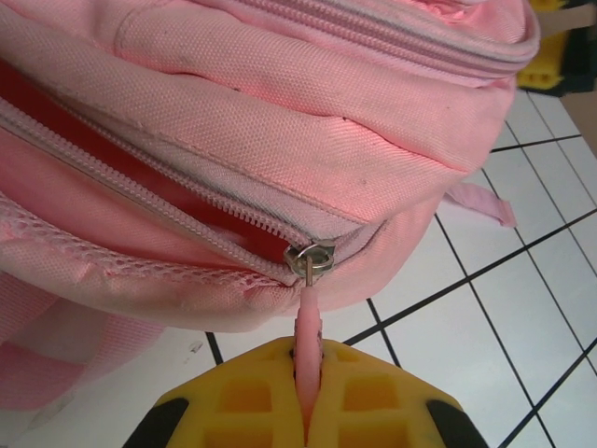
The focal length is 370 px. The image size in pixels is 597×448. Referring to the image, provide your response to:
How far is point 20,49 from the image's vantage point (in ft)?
0.26

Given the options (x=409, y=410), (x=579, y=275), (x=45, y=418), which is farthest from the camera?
(x=579, y=275)

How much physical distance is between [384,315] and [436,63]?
161mm

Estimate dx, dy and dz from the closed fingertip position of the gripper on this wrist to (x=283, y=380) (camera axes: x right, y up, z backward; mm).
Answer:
(-4, 5, 23)

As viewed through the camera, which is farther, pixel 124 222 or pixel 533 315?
pixel 533 315

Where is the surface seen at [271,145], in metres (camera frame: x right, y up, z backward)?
(-0.006, 0.018, -0.082)

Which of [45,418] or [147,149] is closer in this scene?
[147,149]

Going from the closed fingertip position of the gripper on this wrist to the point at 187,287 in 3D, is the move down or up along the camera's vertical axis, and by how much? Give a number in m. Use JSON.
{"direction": "up", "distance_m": 0.019}

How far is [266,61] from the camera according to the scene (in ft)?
0.27

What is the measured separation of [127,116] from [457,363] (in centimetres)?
24.6

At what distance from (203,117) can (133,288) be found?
1.78 inches

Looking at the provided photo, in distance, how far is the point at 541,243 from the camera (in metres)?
0.35

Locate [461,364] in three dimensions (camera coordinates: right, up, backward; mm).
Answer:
(109, -92, -244)

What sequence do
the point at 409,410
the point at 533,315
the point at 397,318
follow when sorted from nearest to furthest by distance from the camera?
the point at 409,410, the point at 397,318, the point at 533,315

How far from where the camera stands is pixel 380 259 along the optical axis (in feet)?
0.40

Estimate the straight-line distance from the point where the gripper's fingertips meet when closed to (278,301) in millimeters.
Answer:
16

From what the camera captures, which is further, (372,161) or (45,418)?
(45,418)

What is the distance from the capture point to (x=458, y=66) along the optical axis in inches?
4.29

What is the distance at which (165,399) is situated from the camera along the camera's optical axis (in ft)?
0.21

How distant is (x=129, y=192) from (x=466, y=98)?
9.6 centimetres

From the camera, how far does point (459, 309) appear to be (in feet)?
0.86

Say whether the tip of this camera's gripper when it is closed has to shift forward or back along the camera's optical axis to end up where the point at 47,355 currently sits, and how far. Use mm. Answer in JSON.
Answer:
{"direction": "forward", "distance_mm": 42}

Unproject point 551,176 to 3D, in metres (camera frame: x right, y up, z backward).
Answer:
(0.297, 0.057, -0.425)

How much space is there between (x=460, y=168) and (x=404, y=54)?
0.04 meters

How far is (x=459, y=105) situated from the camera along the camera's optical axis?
105mm

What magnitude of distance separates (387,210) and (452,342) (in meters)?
0.19

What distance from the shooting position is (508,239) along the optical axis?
329mm
